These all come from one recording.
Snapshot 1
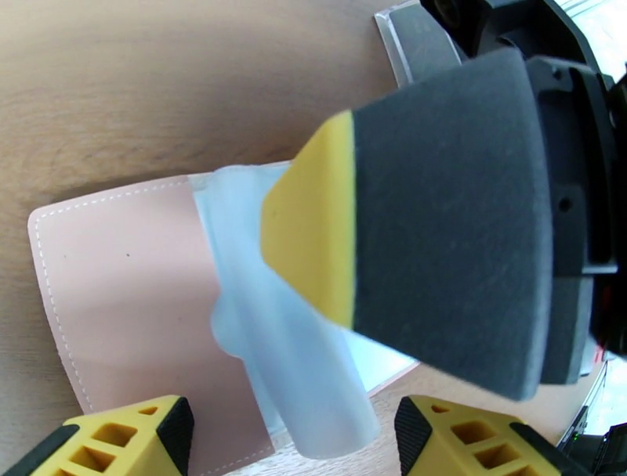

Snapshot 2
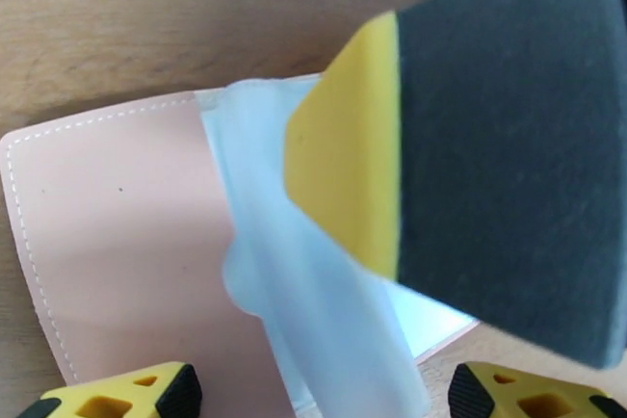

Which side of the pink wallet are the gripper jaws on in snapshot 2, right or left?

right

